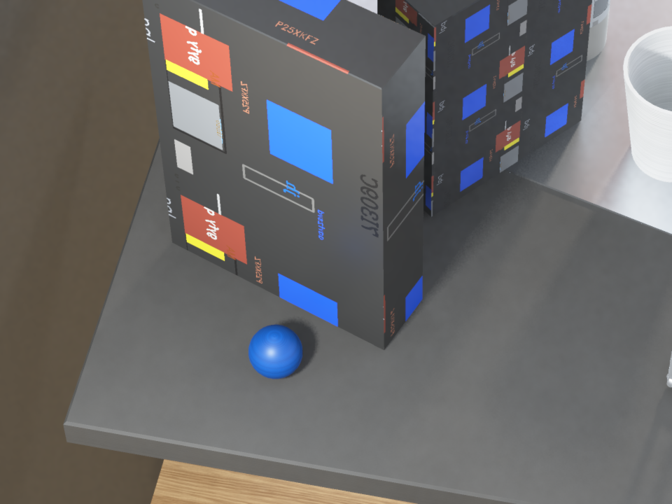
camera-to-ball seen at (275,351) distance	1.8 m
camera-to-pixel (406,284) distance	1.8 m
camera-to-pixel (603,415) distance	1.8 m
